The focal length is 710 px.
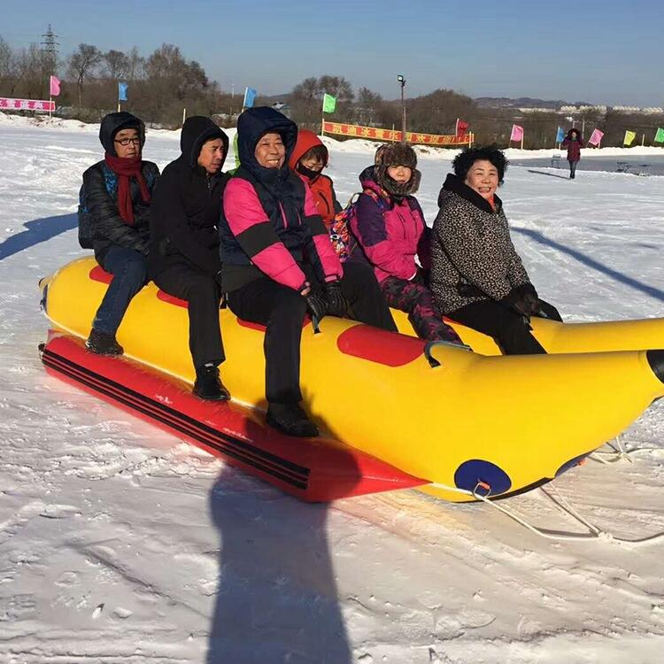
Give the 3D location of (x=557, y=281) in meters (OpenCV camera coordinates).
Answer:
(2.30, -0.51, 7.29)

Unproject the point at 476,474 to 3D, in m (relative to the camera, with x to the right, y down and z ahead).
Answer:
(0.55, 0.54, 2.69)

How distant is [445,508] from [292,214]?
159 cm

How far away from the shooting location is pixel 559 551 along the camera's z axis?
104 inches

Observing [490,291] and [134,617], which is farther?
[490,291]

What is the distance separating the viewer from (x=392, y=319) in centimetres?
368

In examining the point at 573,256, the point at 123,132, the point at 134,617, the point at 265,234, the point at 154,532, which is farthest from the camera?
the point at 573,256

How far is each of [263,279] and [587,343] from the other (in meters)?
1.58

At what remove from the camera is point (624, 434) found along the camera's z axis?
3.74 m

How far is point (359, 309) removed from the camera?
3.66 m

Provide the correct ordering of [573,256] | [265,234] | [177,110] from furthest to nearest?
[177,110] > [573,256] > [265,234]

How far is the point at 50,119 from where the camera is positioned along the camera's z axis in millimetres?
26328

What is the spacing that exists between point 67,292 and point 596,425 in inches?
135

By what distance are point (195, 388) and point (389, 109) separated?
141 feet

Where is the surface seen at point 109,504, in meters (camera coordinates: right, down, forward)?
(-0.86, 0.67, 2.76)

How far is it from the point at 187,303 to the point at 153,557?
175cm

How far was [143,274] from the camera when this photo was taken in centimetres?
418

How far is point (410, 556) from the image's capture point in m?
2.55

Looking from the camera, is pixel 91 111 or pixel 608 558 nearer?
pixel 608 558

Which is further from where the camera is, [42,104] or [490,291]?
[42,104]

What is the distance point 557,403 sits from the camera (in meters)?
2.50

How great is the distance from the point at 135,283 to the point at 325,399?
161cm

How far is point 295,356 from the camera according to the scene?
317cm
